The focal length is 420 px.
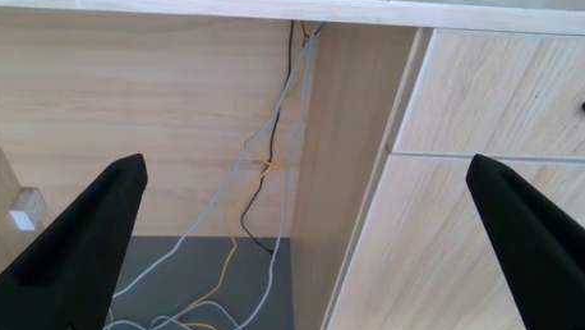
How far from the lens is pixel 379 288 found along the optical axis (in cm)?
59.9

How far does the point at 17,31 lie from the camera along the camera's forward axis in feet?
2.82

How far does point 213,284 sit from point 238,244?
148 mm

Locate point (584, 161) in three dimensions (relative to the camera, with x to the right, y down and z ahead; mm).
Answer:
(296, -3, 437)

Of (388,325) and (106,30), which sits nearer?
(388,325)

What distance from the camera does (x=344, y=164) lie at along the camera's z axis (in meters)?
0.58

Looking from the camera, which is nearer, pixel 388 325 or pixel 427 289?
pixel 427 289

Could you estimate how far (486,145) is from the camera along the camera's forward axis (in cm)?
41.3

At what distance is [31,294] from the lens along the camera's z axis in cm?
7.7

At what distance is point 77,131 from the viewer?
40.77 inches

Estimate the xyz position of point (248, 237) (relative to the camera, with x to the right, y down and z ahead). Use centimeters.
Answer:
(-13.5, 23.1, 132.9)

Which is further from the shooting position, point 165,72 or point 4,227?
point 4,227

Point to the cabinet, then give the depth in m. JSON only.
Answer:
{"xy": [484, 265], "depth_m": 0.567}

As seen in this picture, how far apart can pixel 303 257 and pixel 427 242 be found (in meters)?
0.49

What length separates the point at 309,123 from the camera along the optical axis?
94.6 centimetres

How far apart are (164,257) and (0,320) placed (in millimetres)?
1257

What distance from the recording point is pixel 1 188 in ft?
3.46

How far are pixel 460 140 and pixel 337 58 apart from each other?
0.29m
